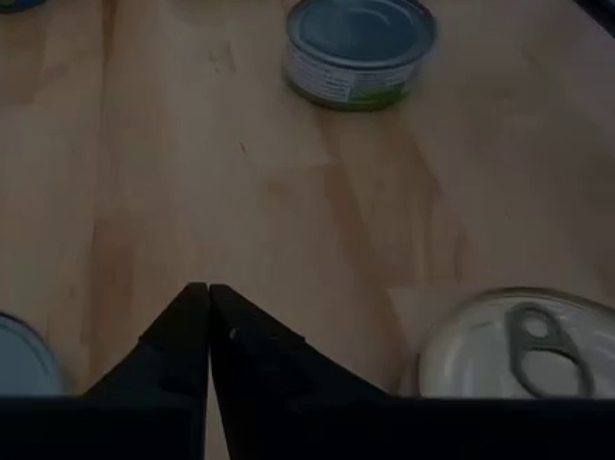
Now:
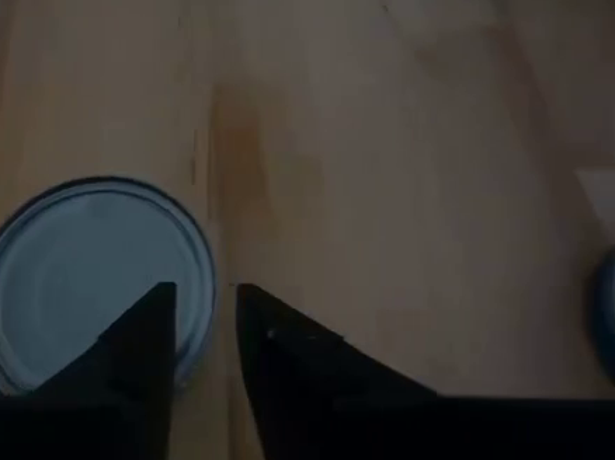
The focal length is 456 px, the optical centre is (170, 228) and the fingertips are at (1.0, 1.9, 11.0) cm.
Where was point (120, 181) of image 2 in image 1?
out of view
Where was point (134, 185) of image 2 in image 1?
out of view
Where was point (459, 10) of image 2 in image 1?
[300, 151]
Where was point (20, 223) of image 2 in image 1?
out of view
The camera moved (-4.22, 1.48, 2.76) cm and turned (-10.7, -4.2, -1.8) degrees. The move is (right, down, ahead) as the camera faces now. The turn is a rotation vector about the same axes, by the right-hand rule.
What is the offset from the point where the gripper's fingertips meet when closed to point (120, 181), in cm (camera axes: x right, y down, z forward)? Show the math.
Same point in image 1: out of view, so can't triangulate
Depth by eye: about 16.4 cm
Right of the camera = (x - centre x) * depth / focal length = (120 - 170) * 16.4 / 456 = -1.8 cm
Down from the camera = (y - centre y) * depth / focal length = (181 - 228) * 16.4 / 456 = -1.7 cm
From the fingertips = (right, down, depth) - fingertips = (-1.8, -1.7, 16.4) - (1.0, 1.9, 11.0) = (-2.8, -3.6, 5.4) cm
Between the fingers? no
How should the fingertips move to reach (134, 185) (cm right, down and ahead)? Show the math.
Same point in image 1: out of view, so can't triangulate
Depth by eye: about 16.2 cm
Right of the camera = (x - centre x) * depth / focal length = (134 - 170) * 16.2 / 456 = -1.3 cm
Down from the camera = (y - centre y) * depth / focal length = (185 - 228) * 16.2 / 456 = -1.5 cm
From the fingertips = (right, down, depth) - fingertips = (-1.3, -1.5, 16.2) - (1.0, 1.9, 11.0) = (-2.3, -3.4, 5.2) cm
Between the fingers? no
